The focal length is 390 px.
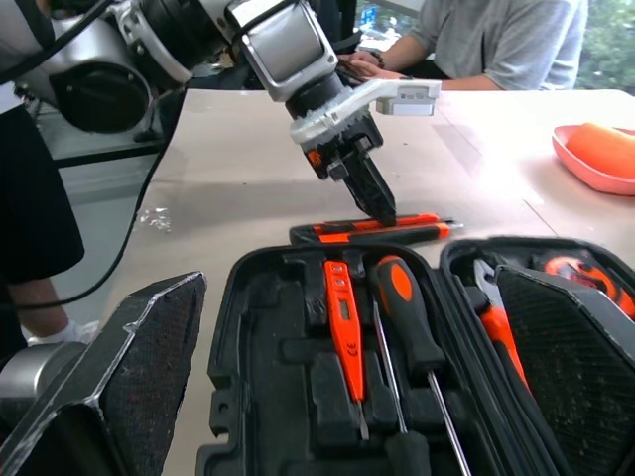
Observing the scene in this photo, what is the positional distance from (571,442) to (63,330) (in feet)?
3.65

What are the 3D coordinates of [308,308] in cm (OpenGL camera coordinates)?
(-0.2, -4.5, -24.7)

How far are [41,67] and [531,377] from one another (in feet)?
1.03

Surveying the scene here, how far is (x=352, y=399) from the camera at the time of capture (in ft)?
0.66

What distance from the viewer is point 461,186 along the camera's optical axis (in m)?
0.40

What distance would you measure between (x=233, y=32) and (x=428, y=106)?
147 mm

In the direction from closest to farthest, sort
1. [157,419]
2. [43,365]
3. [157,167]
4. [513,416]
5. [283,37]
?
[157,419] < [513,416] < [283,37] < [43,365] < [157,167]

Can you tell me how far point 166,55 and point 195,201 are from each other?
0.452 feet

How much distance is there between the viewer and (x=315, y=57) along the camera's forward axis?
0.871ft

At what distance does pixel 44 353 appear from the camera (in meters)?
0.35

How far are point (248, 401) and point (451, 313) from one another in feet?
0.42

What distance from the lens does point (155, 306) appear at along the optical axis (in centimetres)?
7.3

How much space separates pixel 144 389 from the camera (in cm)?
6.7

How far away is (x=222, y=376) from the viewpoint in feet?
0.66

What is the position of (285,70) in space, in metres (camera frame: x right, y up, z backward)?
(-0.018, 0.113, -0.265)

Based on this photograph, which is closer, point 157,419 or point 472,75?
point 157,419

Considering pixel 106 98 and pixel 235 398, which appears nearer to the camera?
pixel 235 398

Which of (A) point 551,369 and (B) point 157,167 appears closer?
(A) point 551,369

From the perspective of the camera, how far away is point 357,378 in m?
0.21

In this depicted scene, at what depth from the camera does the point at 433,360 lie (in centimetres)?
21.1

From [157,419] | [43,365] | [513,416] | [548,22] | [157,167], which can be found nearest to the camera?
[157,419]

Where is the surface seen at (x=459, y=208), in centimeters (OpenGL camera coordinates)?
(13.8, 2.7, -36.4)

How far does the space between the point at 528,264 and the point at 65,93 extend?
345 mm
